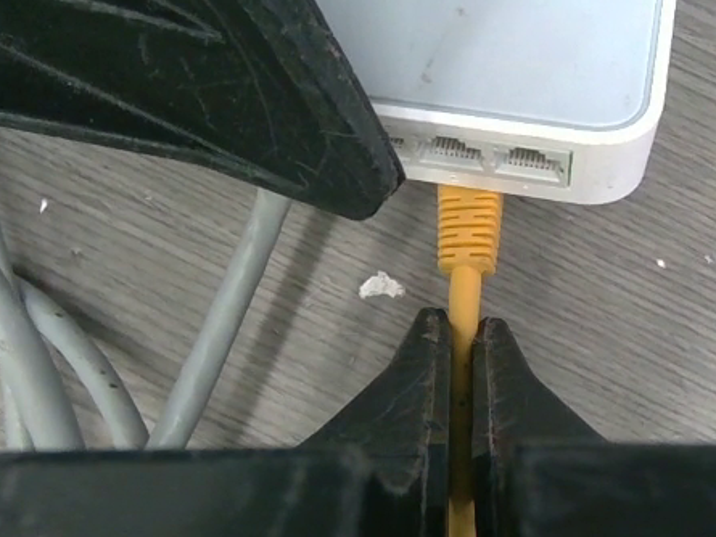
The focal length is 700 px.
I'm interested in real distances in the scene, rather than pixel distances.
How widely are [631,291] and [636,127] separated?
0.200 ft

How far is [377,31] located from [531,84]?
3.1 centimetres

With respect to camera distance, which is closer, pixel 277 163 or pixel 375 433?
pixel 375 433

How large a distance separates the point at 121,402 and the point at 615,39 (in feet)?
0.44

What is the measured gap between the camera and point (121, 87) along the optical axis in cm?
10.7

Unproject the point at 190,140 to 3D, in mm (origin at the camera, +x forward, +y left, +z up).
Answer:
(111, 25, 20)

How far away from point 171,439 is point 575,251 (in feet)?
0.34

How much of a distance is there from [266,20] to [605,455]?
75 mm

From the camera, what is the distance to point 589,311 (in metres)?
0.16

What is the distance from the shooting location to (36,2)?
0.322 feet

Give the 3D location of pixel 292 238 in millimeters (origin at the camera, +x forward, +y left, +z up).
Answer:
(172, 15, 7)

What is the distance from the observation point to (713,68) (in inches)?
6.36

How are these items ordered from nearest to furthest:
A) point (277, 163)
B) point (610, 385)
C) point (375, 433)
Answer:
point (375, 433) → point (277, 163) → point (610, 385)

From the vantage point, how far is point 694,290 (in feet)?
0.52

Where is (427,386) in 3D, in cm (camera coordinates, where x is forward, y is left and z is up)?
(9.9, -1.0, -1.7)

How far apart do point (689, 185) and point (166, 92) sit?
0.398 ft

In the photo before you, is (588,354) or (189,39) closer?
(189,39)

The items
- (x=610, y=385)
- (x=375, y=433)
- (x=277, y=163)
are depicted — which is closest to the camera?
(x=375, y=433)

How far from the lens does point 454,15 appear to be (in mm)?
125

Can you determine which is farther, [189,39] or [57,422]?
[57,422]

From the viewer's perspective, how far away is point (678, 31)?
164 millimetres

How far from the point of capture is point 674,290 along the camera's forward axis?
0.16 m

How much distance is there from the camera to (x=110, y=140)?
109mm
